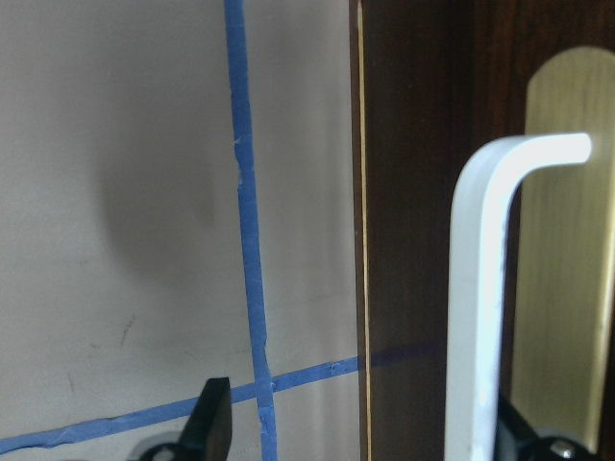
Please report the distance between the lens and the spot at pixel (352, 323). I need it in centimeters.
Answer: 28.3 centimeters from the camera.
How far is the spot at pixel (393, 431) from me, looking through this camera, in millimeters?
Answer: Maybe 253 millimeters.
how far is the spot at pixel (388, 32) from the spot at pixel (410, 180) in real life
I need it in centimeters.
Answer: ~7.1 centimeters
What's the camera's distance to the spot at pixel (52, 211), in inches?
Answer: It's 8.4 inches away.
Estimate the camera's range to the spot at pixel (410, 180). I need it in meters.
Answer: The spot at pixel (410, 180) sits about 0.205 meters away.
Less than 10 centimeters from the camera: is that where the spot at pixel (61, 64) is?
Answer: No.
